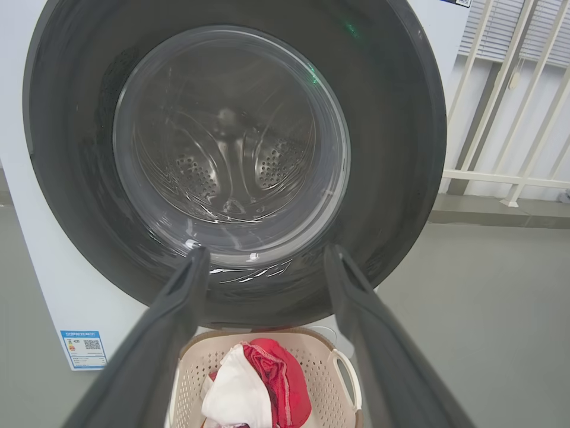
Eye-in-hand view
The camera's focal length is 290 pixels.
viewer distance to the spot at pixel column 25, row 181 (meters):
0.344
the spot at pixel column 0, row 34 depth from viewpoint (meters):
0.276
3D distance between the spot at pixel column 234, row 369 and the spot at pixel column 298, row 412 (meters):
0.130
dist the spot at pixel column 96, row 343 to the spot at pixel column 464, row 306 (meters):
1.096
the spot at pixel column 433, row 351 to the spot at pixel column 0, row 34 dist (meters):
1.034
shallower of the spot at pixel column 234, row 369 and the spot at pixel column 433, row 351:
spot at pixel column 234, row 369
